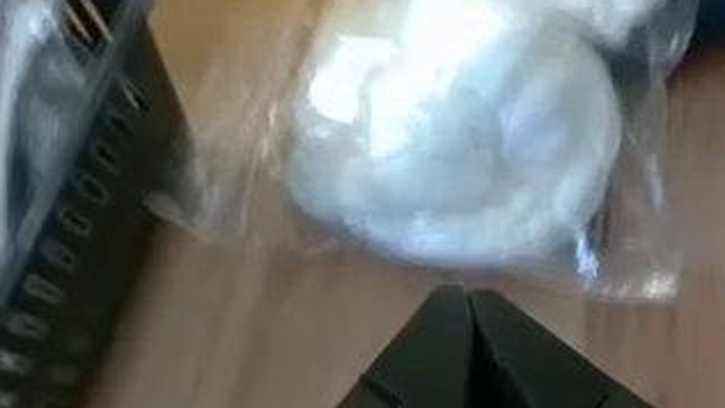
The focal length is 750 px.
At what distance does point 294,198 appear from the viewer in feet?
0.547

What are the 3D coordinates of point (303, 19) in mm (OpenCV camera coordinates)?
(-15, -49, 200)

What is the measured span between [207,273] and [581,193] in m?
0.089

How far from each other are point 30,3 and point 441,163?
9.2cm

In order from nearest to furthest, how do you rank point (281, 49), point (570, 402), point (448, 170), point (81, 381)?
1. point (570, 402)
2. point (448, 170)
3. point (81, 381)
4. point (281, 49)

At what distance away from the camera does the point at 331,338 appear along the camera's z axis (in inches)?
6.49

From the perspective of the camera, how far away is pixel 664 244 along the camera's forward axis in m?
0.154

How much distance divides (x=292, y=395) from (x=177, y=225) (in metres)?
0.053

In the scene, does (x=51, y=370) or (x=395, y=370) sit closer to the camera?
(x=395, y=370)

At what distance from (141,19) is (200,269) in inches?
2.45

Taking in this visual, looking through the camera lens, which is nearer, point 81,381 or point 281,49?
point 81,381

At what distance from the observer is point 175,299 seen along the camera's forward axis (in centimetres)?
17.8

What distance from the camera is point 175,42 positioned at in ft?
0.682

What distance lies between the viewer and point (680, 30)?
0.148 meters

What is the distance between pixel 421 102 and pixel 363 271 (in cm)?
4.2

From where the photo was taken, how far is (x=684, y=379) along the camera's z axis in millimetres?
143

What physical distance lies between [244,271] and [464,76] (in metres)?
0.070

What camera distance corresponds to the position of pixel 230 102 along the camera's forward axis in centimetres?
19.6

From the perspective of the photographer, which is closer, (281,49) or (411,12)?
(411,12)

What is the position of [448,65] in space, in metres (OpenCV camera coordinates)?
(0.018, -0.028, 0.151)

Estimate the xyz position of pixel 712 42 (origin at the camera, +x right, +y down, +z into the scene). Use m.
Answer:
(0.076, -0.035, 0.158)

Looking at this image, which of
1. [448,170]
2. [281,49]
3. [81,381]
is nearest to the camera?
[448,170]

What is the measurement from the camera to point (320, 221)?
0.162 meters
